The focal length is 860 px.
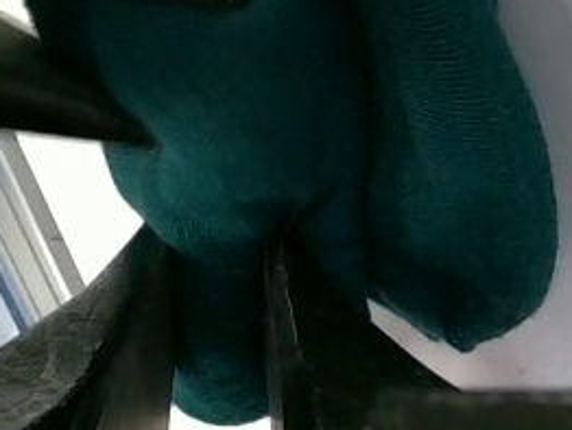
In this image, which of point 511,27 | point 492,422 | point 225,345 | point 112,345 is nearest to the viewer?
point 492,422

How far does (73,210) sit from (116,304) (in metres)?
0.168

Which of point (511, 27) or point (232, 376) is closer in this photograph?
point (511, 27)

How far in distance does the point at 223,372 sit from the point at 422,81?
0.057 metres

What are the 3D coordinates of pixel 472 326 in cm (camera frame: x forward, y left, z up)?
(12.9, -2.7, -1.6)

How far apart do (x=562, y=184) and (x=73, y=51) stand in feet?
0.229

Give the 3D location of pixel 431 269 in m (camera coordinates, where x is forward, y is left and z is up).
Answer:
(0.129, -0.021, -0.008)

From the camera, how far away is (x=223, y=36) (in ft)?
0.371

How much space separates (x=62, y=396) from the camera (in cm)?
7.6

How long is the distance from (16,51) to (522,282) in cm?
7.4

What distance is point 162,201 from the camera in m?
0.126

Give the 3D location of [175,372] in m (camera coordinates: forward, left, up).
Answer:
(0.142, 0.018, -0.025)

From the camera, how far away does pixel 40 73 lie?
0.102 m

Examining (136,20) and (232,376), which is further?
(232,376)

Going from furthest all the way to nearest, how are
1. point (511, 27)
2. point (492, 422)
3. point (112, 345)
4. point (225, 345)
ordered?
point (225, 345) > point (511, 27) > point (112, 345) > point (492, 422)

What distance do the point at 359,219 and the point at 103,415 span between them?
0.206 feet

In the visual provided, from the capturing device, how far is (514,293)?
0.399 ft

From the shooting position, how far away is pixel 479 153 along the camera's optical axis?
0.373 ft

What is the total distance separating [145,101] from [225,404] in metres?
0.054

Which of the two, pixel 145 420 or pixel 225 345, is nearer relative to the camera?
pixel 145 420

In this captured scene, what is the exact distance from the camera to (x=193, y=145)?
4.67 inches

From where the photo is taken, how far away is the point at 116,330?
0.315ft

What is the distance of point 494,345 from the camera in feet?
0.496
